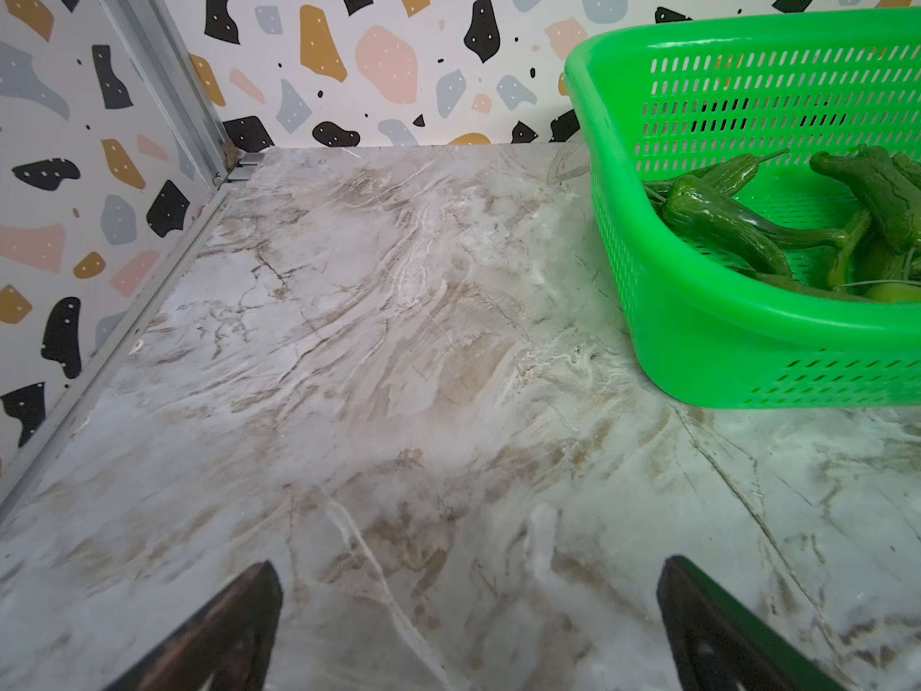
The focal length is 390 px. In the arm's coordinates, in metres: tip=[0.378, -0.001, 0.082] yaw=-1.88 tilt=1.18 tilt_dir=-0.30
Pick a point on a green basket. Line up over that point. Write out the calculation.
Green basket: pixel (687, 94)
Where the gripper would land: (479, 627)
Gap right in the picture ≈ 0.152 m
Gap up in the picture ≈ 0.283 m
Picture right, in the arm's axes = (cos(yaw), sin(yaw)) = (cos(-1.88), sin(-1.88)) = (-0.304, -0.953)
Picture up, in the arm's axes = (-sin(yaw), cos(yaw)) = (0.953, -0.304)
Move = gap right × picture right + gap up × picture up = 0.152 × (-0.304, -0.953) + 0.283 × (0.953, -0.304) = (0.223, -0.231) m
New position = tip + move = (0.378, -0.001) + (0.223, -0.231) = (0.601, -0.232) m
Length of the move = √(0.223² + (-0.231)²) = 0.321 m
Lined up before moving (within 0.02 m)? 0.321 ≥ 0.02, so no
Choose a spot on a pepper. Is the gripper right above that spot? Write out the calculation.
Pepper: pixel (698, 214)
Where the gripper would land: (479, 627)
Gap right in the picture ≈ 0.144 m
Gap up in the picture ≈ 0.200 m
Picture right, in the arm's axes = (cos(yaw), sin(yaw)) = (cos(-1.88), sin(-1.88)) = (-0.304, -0.953)
Picture up, in the arm's axes = (-sin(yaw), cos(yaw)) = (0.953, -0.304)
Move = gap right × picture right + gap up × picture up = 0.144 × (-0.304, -0.953) + 0.200 × (0.953, -0.304) = (0.147, -0.198) m
New position = tip + move = (0.378, -0.001) + (0.147, -0.198) = (0.525, -0.199) m
Length of the move = √(0.147² + (-0.198)²) = 0.247 m
Lined up (within 0.02 m)? 0.247 ≥ 0.02, so no
